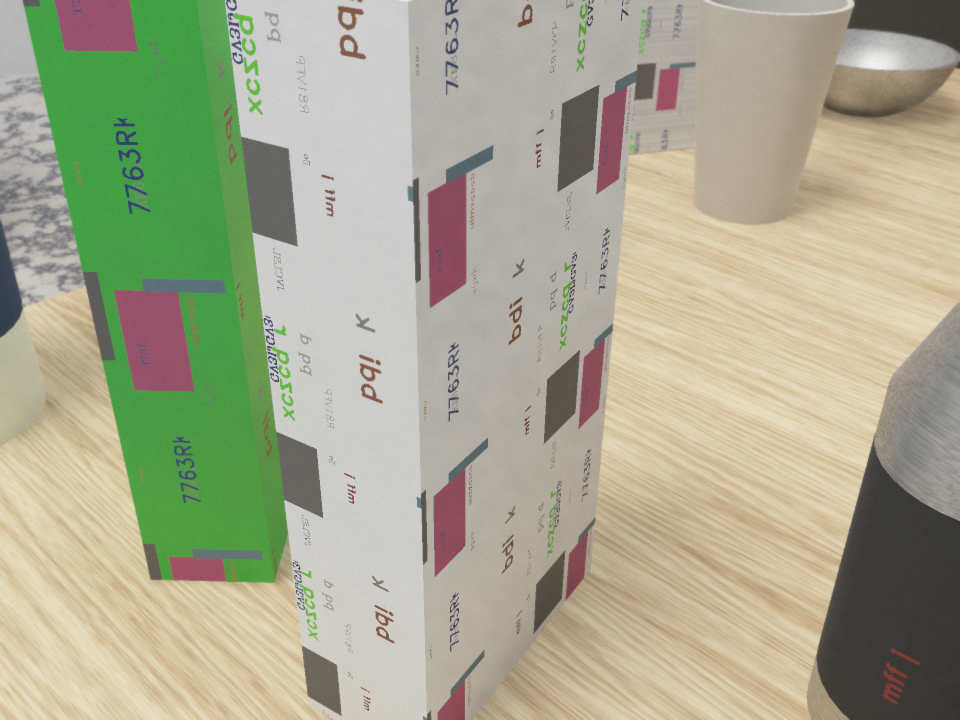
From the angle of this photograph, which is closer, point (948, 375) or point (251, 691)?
point (948, 375)

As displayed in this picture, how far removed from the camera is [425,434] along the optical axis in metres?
0.20

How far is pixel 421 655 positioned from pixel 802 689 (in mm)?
115

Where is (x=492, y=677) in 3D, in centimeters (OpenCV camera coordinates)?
(0.3, 8.6, 26.7)

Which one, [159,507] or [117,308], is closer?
[117,308]

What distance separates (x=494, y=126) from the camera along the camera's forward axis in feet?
0.60

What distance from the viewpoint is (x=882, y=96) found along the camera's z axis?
0.68m

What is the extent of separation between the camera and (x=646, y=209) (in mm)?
564

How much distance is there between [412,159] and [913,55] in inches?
27.52

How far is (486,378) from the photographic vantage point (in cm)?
21.2

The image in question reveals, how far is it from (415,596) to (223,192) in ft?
0.35

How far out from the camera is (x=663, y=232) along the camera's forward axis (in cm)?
53.7

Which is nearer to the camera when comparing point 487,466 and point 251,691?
point 487,466

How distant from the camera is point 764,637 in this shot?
0.953 ft

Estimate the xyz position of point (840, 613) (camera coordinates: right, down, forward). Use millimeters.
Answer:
(89, 63, 245)

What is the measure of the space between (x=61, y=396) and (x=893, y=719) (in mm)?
317

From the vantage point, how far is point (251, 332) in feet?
0.89

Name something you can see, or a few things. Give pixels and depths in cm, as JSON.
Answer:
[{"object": "cup", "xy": [760, 101], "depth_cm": 50.5}]
